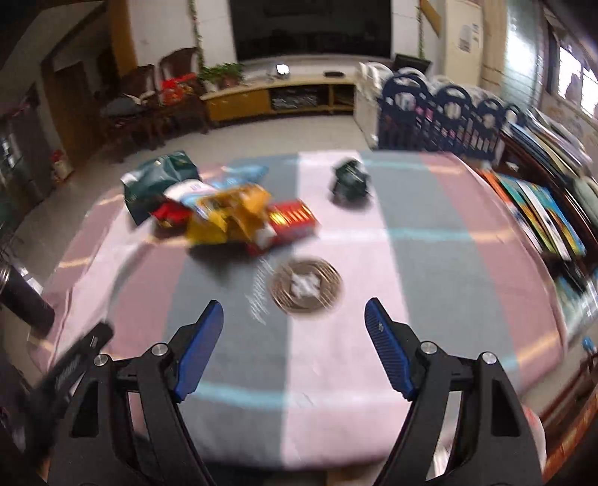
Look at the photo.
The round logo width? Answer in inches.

3.3 in

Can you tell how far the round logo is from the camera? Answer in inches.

10.6 in

